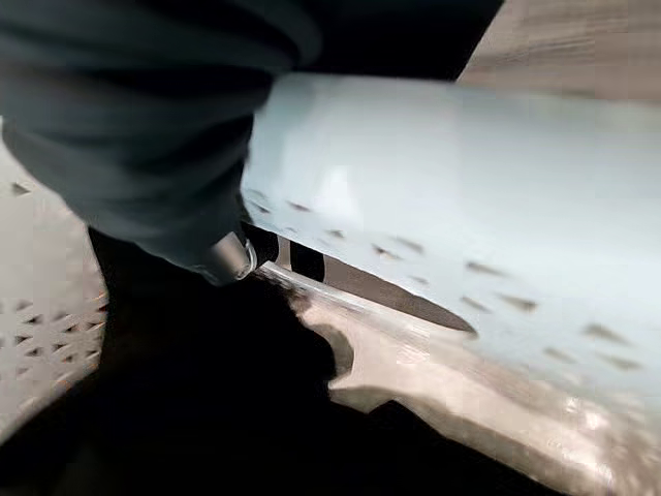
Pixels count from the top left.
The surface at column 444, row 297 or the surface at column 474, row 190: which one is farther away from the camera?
surface at column 444, row 297
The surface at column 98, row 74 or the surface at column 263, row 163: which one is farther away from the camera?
surface at column 263, row 163
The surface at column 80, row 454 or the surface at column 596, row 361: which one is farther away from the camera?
surface at column 80, row 454
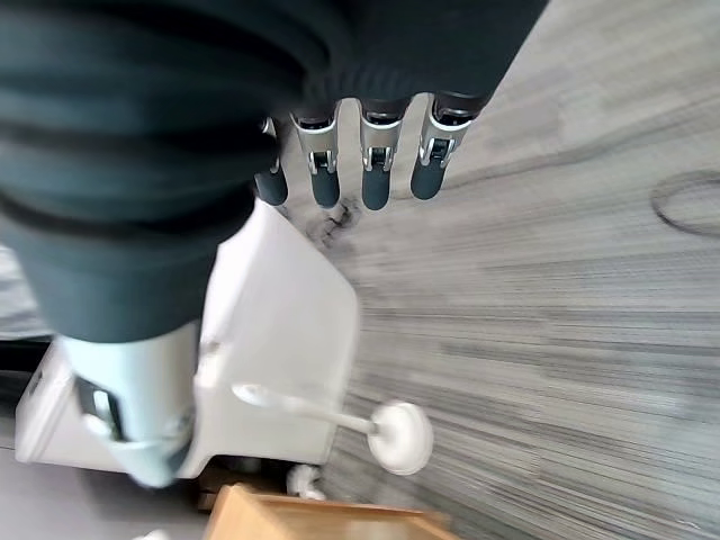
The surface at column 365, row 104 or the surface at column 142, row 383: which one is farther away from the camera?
surface at column 365, row 104
